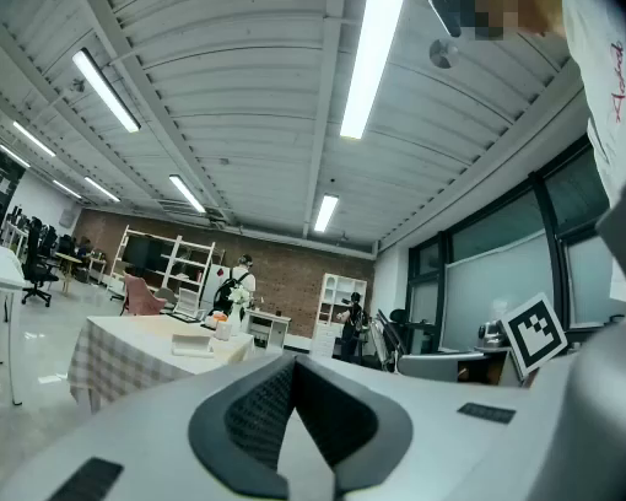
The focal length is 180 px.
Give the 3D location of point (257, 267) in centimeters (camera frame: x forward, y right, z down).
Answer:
(432.4, -135.1, 39.9)

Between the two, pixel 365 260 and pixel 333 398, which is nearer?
pixel 333 398

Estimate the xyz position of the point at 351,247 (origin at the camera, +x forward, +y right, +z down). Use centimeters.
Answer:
(465.6, 97.5, -8.1)

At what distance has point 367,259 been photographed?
473.6 cm

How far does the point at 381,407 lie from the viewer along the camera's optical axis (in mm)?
65

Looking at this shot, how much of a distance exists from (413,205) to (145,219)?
6712 mm

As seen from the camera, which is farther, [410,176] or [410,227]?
[410,227]

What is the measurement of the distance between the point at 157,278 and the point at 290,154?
415.0 centimetres

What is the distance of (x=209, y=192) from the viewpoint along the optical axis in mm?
3059

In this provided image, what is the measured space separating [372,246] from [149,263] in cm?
545.3

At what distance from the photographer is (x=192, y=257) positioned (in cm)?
404.3

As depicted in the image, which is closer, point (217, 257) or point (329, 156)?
point (329, 156)

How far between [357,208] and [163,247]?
4425 mm

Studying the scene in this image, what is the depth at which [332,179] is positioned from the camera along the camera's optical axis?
2.654 metres

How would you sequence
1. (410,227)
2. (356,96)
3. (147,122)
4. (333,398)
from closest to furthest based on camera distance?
1. (333,398)
2. (356,96)
3. (147,122)
4. (410,227)

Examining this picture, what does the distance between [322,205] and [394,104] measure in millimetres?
1573

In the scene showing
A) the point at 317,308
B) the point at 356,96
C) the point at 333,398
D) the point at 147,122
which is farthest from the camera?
the point at 317,308

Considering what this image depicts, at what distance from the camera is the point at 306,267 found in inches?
175.87

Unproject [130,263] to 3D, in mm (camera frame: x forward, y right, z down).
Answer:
(3205, -4344, 261)

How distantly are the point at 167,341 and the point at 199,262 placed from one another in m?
4.115

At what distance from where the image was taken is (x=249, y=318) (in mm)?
3572

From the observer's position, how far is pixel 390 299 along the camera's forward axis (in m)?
3.505

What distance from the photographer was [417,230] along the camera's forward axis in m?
3.083
